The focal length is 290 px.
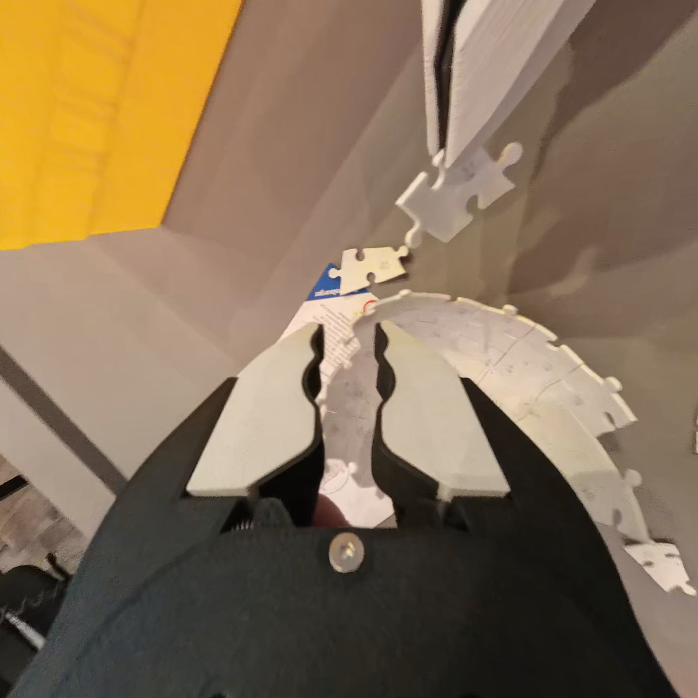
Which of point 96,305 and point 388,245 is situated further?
point 96,305

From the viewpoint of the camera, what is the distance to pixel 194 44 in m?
0.14

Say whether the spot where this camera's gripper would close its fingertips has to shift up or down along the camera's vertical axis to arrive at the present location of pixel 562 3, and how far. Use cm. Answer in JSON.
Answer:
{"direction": "up", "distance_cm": 4.8}

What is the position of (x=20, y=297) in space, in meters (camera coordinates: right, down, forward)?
(-0.298, -0.046, 0.266)

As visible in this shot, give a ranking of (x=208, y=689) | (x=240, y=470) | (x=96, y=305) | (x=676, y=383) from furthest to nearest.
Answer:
(x=96, y=305) > (x=676, y=383) > (x=240, y=470) > (x=208, y=689)

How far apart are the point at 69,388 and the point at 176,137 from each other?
0.907ft

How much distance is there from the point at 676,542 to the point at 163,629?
27.5cm

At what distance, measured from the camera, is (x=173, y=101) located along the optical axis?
5.74 inches

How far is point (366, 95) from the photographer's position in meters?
0.14

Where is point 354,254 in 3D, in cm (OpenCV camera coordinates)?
(0.3, -5.4, 16.9)

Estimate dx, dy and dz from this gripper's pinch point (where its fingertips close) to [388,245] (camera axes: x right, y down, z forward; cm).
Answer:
(2.2, -4.8, 2.1)

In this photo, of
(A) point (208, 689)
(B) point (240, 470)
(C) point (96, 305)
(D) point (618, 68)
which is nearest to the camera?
(A) point (208, 689)

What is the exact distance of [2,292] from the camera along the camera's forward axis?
0.886ft

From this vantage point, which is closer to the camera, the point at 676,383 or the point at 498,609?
the point at 498,609

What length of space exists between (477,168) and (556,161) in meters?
0.08

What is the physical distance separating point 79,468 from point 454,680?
0.46m

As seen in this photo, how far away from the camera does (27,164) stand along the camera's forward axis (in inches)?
4.36

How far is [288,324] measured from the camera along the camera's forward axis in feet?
0.65

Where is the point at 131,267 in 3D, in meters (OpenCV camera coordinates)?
(-0.162, -0.061, 0.219)

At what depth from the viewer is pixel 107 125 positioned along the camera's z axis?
0.417ft

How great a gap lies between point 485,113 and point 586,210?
104mm

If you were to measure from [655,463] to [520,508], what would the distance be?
0.581 ft

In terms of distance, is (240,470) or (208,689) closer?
(208,689)

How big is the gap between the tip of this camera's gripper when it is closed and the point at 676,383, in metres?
0.17

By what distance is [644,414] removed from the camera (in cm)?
15.8

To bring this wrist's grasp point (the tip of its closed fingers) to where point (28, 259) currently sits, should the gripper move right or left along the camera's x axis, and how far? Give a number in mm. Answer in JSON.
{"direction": "left", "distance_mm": 268}

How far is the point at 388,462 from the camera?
0.228 ft
